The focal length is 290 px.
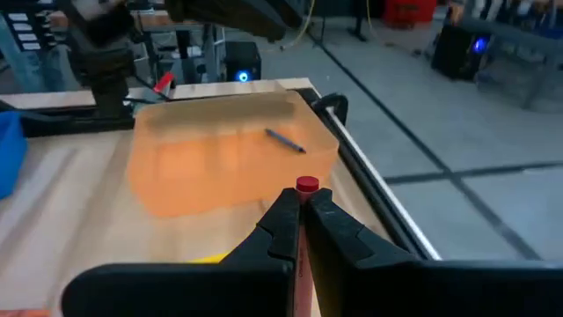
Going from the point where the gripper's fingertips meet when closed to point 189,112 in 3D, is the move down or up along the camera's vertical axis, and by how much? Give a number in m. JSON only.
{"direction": "up", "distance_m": 0.092}

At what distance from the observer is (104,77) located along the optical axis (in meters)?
0.450

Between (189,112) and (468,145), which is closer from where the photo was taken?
(189,112)

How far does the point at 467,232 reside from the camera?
140.2cm

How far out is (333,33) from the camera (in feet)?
15.054

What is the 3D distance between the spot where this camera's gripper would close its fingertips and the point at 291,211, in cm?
2.6

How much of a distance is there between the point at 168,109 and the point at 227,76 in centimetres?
150.8

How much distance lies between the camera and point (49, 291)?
27.7cm

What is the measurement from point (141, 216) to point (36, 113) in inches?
14.65

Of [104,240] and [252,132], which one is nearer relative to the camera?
[104,240]

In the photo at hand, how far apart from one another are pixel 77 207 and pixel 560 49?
3.273 m

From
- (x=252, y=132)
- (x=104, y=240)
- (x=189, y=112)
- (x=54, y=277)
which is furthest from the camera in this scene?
(x=252, y=132)

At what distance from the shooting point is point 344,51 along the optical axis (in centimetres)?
387.5

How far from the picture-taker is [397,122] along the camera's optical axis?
228.8cm

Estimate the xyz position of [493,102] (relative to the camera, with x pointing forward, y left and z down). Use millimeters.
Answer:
(2613, -1978, -493)

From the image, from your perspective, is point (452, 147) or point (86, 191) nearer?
point (86, 191)

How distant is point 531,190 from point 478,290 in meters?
2.178

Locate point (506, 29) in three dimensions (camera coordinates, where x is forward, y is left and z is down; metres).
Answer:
(2.700, -2.163, -1.205)

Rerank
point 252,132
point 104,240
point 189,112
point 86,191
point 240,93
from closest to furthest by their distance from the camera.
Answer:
1. point 104,240
2. point 86,191
3. point 189,112
4. point 252,132
5. point 240,93

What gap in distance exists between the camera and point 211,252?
1.038ft

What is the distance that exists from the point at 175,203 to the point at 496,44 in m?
3.713

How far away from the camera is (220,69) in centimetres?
174.7

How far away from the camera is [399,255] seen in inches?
2.39

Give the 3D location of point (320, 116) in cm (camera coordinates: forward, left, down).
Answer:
(56.5, -8.1, -7.8)

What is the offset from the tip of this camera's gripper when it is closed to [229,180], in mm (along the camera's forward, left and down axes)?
(229, 70, 10)

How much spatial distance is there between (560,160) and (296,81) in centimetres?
218.1

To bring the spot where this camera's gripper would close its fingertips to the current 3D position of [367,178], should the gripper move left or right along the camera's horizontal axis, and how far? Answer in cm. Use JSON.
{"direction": "right", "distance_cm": 11.3}
